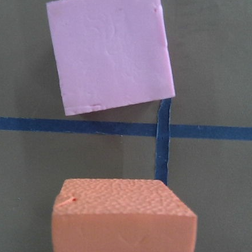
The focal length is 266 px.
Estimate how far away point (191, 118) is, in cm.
17.7
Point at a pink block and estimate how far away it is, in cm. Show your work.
Location: (109, 47)
Opposite edges: (55, 58), (166, 39)
Size in pixels = √((166 - 55)² + (58 - 39)²) = 113 px
True size ≈ 5.4 cm
Distance = focal length · true size / size in pixels = 266 · 5.4 / 113 = 12.7 cm
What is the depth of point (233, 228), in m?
0.178
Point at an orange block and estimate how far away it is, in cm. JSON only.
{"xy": [125, 218], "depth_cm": 8.9}
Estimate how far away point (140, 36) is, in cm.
12.6
